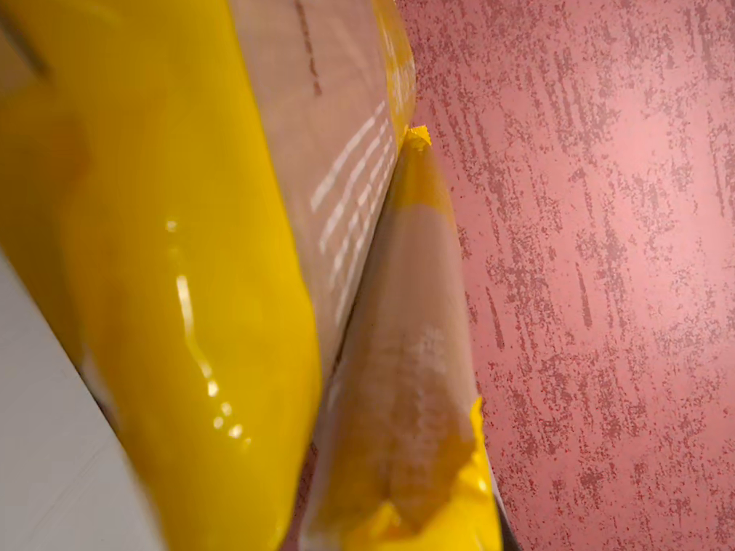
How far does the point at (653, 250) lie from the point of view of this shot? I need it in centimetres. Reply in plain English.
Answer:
The distance from the camera to the point at (653, 250) comes out to 42.8cm.
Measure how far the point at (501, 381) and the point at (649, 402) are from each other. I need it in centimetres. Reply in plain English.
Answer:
The point at (501, 381) and the point at (649, 402) are 15.1cm apart.
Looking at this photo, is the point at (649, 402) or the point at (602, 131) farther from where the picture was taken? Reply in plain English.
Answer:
When the point at (649, 402) and the point at (602, 131) are compared by camera distance, the farther is the point at (649, 402).
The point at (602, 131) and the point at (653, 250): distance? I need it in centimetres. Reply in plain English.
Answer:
The distance from the point at (602, 131) to the point at (653, 250) is 11.6cm.
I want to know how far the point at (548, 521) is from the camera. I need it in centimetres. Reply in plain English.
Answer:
The point at (548, 521) is at a depth of 55.0cm.
